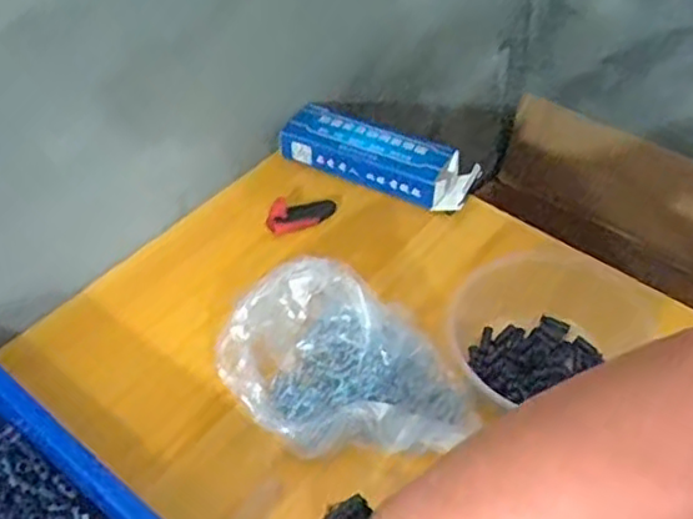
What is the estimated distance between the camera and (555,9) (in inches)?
34.38

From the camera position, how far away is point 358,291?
54.0 cm

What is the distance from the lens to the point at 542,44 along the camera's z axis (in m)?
0.947

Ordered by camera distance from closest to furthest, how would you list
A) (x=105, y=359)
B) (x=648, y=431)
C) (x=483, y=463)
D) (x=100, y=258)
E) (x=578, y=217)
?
1. (x=648, y=431)
2. (x=483, y=463)
3. (x=105, y=359)
4. (x=100, y=258)
5. (x=578, y=217)

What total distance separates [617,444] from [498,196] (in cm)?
91.0

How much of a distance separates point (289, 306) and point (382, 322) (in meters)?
0.070

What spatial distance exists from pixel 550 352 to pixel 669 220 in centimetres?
48.7

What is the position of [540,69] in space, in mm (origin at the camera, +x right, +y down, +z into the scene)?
(255, -251, 996)

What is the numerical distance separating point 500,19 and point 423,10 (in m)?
0.105

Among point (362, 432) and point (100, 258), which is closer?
point (362, 432)

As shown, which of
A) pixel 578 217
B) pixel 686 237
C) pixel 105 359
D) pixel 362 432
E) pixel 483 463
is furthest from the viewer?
pixel 578 217

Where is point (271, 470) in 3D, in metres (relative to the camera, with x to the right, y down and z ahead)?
(-0.049, 0.138, 0.504)

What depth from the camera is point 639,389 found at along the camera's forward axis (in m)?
0.282

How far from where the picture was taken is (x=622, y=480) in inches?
10.57

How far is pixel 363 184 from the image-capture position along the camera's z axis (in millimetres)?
683

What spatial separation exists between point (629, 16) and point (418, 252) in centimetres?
40.5

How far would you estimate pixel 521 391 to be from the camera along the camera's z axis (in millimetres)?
529

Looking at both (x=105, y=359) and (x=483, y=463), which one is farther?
(x=105, y=359)

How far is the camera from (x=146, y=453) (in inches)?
20.70

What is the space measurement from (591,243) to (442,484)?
0.857 m

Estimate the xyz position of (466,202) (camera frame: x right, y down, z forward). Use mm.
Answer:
(106, -50, 671)

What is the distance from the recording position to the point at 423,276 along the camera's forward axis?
62.5 cm

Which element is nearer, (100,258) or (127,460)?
(127,460)
